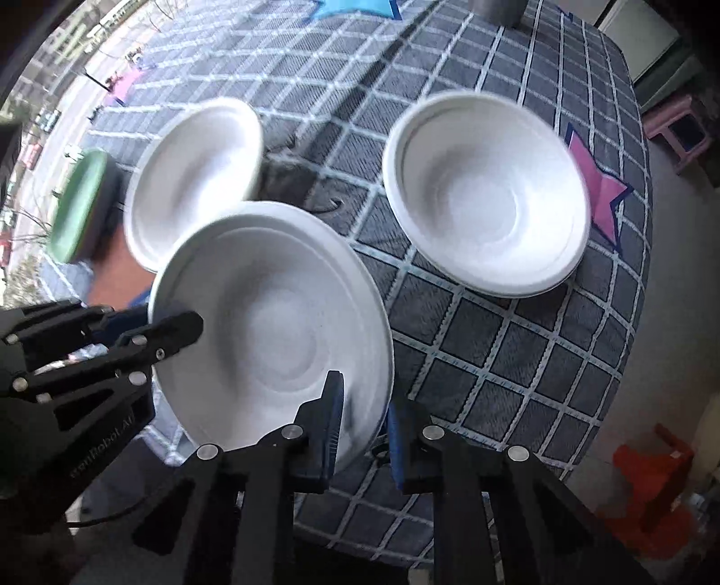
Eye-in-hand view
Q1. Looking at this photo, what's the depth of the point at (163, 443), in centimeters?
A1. 17.4cm

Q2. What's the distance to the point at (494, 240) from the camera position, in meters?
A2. 0.167m

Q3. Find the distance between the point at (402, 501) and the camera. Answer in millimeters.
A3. 171mm

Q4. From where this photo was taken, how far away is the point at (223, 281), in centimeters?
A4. 13.9cm

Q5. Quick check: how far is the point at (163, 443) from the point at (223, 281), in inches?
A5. 6.6in

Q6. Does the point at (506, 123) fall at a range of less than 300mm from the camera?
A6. Yes

